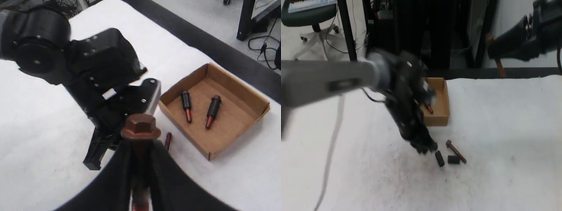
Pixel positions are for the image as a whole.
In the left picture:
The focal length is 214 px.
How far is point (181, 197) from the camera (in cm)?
6.6
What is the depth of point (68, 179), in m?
0.445
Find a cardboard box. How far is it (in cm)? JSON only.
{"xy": [239, 112], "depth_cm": 45.0}
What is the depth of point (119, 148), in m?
0.103
